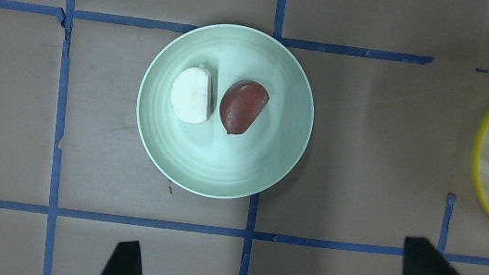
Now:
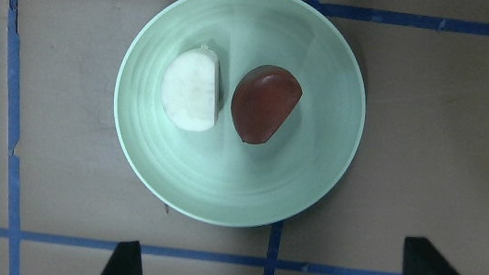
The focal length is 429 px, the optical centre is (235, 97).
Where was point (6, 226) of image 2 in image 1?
[47, 204]
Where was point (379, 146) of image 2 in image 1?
[327, 141]
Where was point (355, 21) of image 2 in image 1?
[306, 51]
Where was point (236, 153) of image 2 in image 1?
[222, 142]
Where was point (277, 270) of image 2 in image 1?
[254, 240]
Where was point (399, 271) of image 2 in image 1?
[347, 242]
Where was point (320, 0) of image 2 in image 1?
[282, 35]
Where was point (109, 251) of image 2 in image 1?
[125, 224]
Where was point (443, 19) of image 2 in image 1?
[368, 50]
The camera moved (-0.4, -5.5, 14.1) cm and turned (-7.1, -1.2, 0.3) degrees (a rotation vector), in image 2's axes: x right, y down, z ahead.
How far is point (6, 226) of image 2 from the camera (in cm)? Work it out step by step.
In image 1: (47, 204)
Lens distortion: small
With the camera's turn undone = (47, 204) rotated by (7.1, 1.2, -0.3) degrees = (62, 149)
Disparity in y = 149 - 226 = -77 px
Pixels from centre = 149 - 97 = 52 px
Depth = (focal length * move down - pixels from centre * move ahead) / disparity = (429 * (-5.5) - 52 * 14.1) / (-77) = (-2359.5 - 733.2) / (-77) = -3092.7 / (-77) = 40.2 cm
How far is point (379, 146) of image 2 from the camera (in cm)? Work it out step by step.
In image 1: (327, 141)
Lens distortion: small
With the camera's turn undone = (327, 141) rotated by (7.1, 1.2, -0.3) degrees = (336, 87)
Disparity in y = 87 - 146 = -59 px
Pixels from centre = 87 - 97 = -10 px
Depth = (focal length * move down - pixels from centre * move ahead) / disparity = (429 * (-5.5) - (-10) * 14.1) / (-59) = (-2359.5 - (-141)) / (-59) = -2218.5 / (-59) = 37.6 cm
